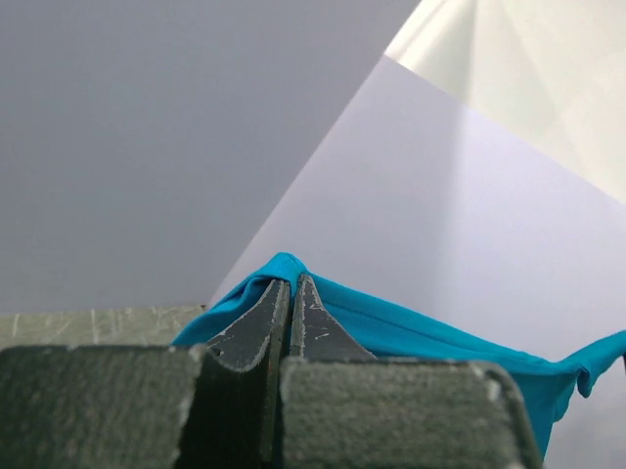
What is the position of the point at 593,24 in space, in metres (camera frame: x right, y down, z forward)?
(0.629, -0.474, 0.847)

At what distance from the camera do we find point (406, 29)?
3.406 ft

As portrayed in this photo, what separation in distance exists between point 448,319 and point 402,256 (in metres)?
0.17

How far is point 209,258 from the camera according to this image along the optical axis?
1047mm

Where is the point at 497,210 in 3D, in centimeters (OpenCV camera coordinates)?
(39.3, -5.6, 80.5)

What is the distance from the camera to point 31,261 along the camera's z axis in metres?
0.70

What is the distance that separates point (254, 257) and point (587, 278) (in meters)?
0.79

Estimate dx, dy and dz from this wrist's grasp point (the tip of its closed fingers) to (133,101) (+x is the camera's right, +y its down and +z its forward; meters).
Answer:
(-0.289, -0.243, 0.479)

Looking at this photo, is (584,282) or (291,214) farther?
(291,214)

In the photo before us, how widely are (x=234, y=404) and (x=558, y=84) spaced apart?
3.487 ft

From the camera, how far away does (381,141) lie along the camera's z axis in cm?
94.8

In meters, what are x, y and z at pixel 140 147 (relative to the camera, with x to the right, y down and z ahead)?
(-0.312, -0.164, 0.694)

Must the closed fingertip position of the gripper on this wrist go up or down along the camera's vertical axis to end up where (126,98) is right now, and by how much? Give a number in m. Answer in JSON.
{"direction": "up", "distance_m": 0.244}

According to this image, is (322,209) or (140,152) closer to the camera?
(140,152)

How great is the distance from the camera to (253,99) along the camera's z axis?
78.6 cm

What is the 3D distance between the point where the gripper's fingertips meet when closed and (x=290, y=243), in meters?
0.90

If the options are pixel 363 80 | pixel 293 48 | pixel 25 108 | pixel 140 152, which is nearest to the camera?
pixel 25 108

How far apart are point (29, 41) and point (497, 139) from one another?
0.84 metres

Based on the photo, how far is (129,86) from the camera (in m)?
0.61

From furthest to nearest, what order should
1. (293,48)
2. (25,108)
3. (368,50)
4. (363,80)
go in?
(363,80) > (368,50) > (293,48) > (25,108)

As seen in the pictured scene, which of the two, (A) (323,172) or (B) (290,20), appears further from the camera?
(A) (323,172)

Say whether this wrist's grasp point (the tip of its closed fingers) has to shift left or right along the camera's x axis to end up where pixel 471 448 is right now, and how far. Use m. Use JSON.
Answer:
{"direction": "right", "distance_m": 0.018}

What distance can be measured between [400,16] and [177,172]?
0.64 meters

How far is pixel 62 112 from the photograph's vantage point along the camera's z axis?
1.876 feet

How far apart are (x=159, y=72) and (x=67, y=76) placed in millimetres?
136

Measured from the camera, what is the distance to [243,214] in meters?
1.01

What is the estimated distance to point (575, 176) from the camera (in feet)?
2.48
